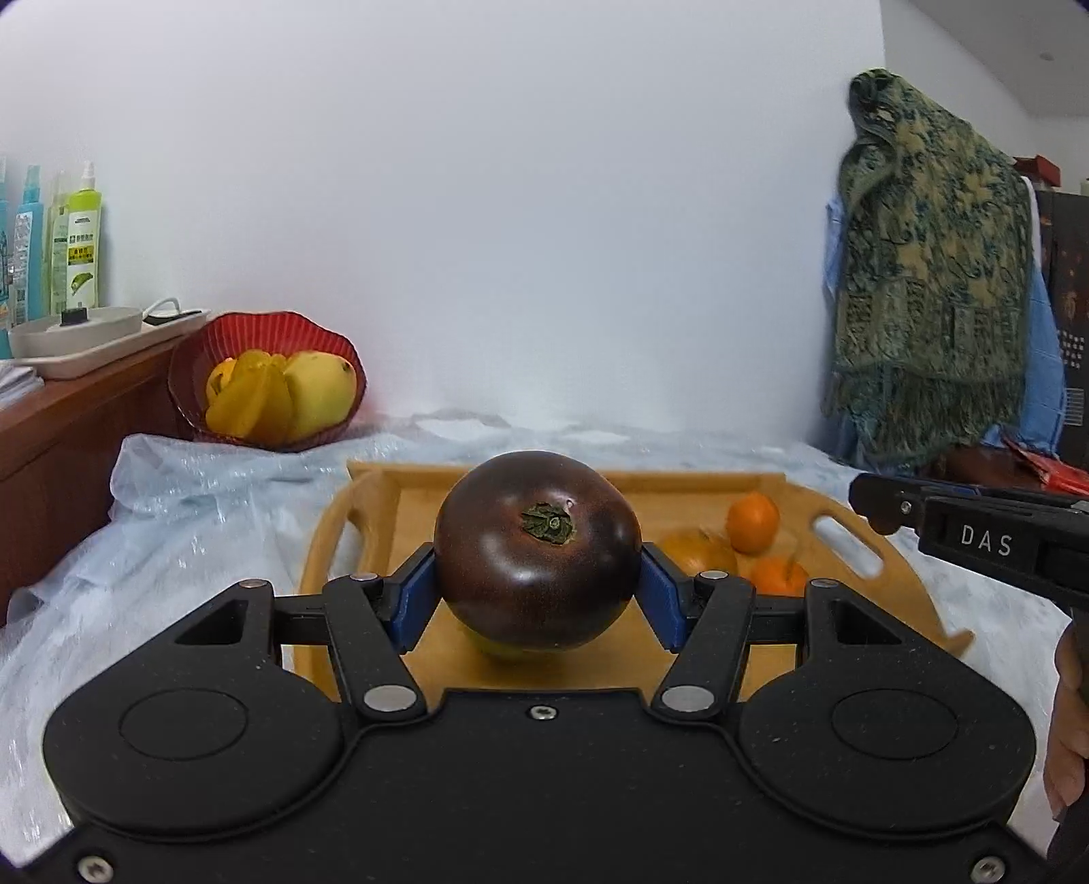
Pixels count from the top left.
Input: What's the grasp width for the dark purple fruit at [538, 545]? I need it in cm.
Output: About 6 centimetres
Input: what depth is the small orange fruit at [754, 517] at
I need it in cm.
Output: About 32 centimetres
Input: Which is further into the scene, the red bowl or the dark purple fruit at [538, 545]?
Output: The red bowl
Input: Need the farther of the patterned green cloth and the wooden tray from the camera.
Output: The patterned green cloth
